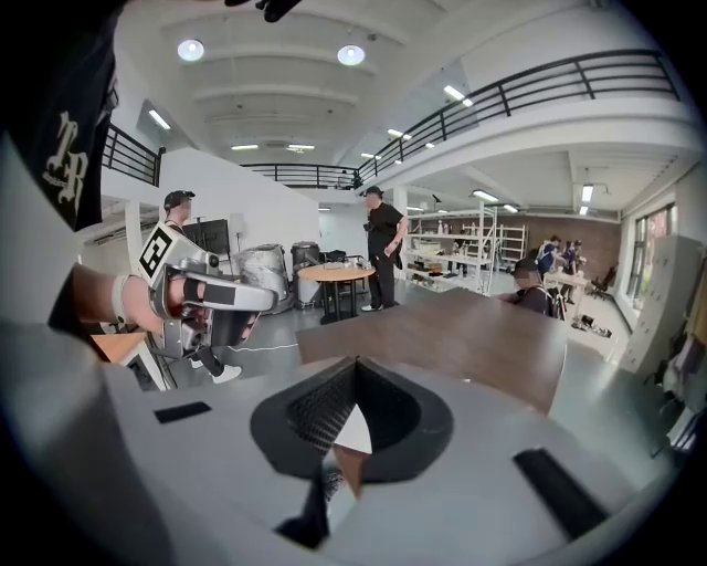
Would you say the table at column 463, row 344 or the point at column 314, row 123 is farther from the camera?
The point at column 314, row 123
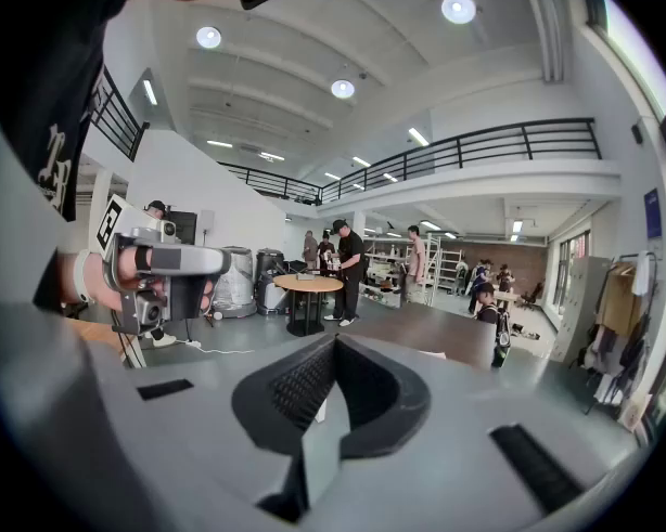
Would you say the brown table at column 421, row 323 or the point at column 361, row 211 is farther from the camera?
The point at column 361, row 211
